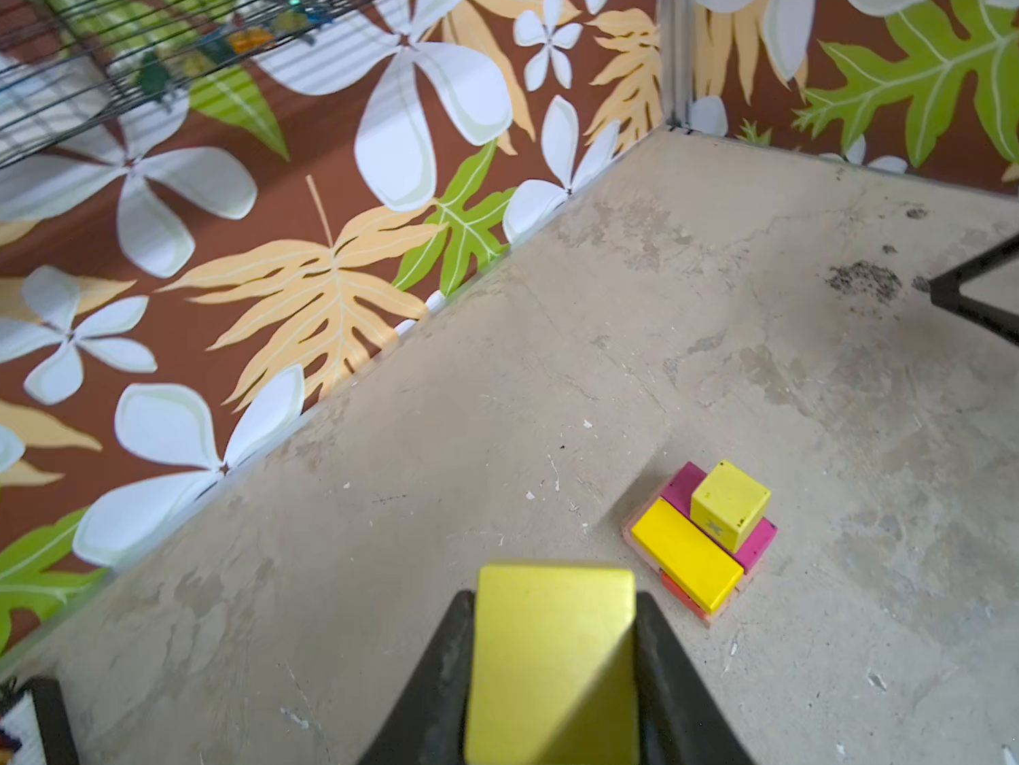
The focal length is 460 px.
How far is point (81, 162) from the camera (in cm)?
30.5
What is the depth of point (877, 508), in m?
0.292
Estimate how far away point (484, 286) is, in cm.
52.0
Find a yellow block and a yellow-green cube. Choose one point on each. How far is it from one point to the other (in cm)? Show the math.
Yellow block: pixel (702, 568), depth ≈ 25.3 cm
Yellow-green cube: pixel (729, 500), depth ≈ 24.1 cm
Gap in the image plane ≈ 4.0 cm
Depth gap = 25.3 - 24.1 = 1.2 cm
Straight-line distance = √(gap in the image plane² + depth gap²) = √(4.0² + 1.2²) = 4.2 cm
